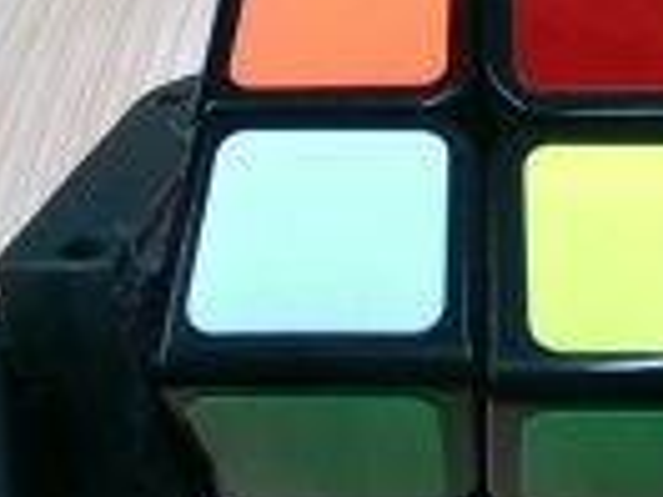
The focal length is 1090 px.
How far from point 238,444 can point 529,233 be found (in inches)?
0.95

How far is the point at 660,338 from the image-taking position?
65mm

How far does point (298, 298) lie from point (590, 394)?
0.019 meters

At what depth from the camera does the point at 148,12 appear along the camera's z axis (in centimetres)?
24.0

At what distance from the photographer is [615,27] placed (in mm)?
77

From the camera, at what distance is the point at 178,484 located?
0.081 m

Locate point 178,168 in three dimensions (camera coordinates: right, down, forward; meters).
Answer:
(-0.011, -0.006, 0.084)

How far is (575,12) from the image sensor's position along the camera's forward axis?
0.078 m

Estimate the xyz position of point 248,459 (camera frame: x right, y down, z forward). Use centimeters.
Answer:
(-0.5, 1.4, 7.7)

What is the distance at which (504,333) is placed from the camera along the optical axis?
67mm

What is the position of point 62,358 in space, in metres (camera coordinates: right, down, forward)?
(-0.017, 0.007, 0.076)

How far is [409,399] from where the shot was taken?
0.069 m

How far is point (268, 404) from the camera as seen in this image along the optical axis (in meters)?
0.071

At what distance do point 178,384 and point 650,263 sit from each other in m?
0.031

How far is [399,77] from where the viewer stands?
0.077 metres

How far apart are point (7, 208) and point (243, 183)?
0.527ft

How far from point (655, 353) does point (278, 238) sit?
2.5 centimetres
